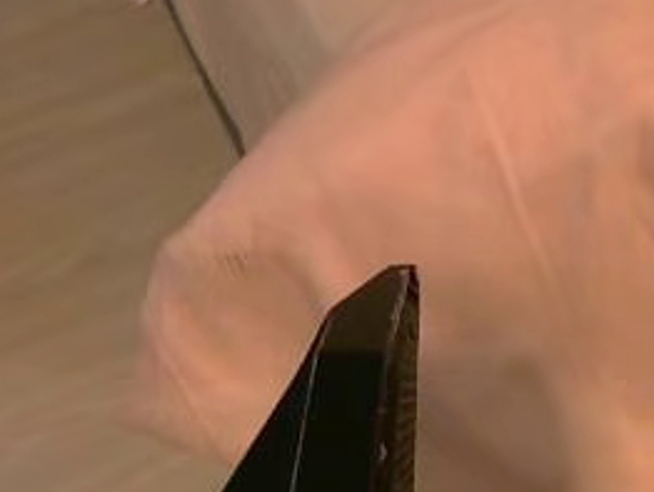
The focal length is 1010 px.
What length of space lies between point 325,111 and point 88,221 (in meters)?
0.670

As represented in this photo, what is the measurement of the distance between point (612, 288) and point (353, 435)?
191 millimetres

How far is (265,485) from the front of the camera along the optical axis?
81mm

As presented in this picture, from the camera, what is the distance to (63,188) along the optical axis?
95.7cm

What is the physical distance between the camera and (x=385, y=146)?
0.290 m

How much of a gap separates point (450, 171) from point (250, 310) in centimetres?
7.7

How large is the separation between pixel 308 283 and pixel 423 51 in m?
0.076

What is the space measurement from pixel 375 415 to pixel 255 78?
50.9 centimetres

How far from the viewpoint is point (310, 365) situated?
92mm

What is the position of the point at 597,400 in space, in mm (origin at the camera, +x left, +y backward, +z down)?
(-72, -266, 41)

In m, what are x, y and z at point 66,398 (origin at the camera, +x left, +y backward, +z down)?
(0.208, -0.878, 0.123)

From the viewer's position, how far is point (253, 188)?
31.0 cm

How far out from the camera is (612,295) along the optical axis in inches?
10.25

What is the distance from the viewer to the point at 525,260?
0.894 feet

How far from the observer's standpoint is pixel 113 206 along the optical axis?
3.099 ft

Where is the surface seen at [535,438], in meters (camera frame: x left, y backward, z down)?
(-0.057, -0.275, 0.052)

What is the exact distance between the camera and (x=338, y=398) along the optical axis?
0.087 metres
